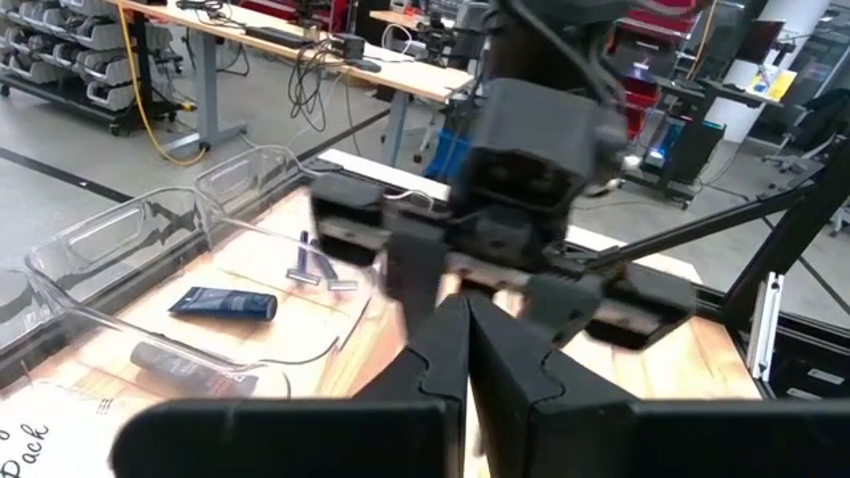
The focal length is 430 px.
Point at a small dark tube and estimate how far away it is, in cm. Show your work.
Position in the image: (214, 303)
Opposite edges: (180, 299), (276, 308)
Span in the image = sqrt((276 - 180)**2 + (308 - 299)**2) = 96 px
True span ~ 10.4 cm
Depth = focal length * true span / span in the image = 430 * 10.4 / 96 = 46.6 cm
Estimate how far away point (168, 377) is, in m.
0.369
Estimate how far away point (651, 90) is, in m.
3.719
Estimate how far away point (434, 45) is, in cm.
253.4
